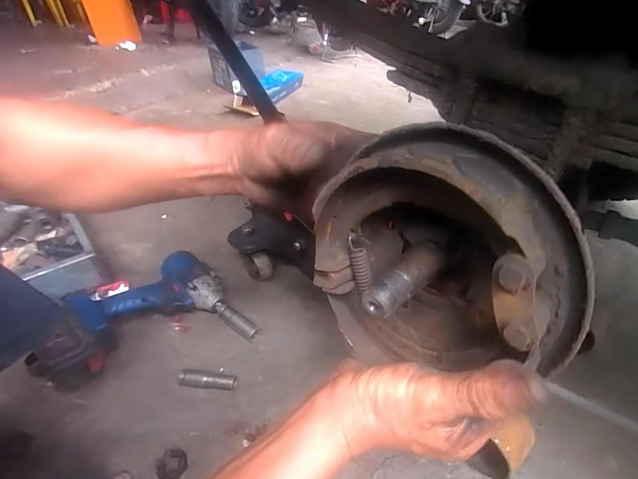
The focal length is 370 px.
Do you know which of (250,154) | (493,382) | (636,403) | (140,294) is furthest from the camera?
(140,294)

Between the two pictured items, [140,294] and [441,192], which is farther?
[140,294]

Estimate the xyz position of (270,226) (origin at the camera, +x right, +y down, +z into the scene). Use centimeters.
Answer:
(-8.1, -2.3, 65.8)

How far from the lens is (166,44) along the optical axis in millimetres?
2279

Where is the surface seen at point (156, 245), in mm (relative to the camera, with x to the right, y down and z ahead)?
(-323, 13, 787)

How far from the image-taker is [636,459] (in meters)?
0.389

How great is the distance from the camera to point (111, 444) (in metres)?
0.480

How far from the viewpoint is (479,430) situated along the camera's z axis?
0.210 m

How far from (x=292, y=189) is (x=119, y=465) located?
40.8 centimetres

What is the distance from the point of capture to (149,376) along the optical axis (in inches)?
21.83

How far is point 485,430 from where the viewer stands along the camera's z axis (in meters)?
0.211

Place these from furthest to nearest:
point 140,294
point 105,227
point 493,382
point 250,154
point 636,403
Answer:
point 105,227
point 140,294
point 636,403
point 250,154
point 493,382

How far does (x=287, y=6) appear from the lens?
2.210 metres

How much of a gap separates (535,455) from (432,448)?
0.326 m

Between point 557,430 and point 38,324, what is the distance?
1.756ft

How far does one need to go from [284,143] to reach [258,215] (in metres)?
0.454

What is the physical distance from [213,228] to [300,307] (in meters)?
0.314

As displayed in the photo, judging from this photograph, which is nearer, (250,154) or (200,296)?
(250,154)

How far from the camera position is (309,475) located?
198 mm

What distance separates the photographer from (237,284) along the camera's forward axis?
69.0cm

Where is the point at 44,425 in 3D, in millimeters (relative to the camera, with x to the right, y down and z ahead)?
(-339, 233, 503)

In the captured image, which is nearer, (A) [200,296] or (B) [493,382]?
(B) [493,382]

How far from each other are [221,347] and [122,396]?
0.136m
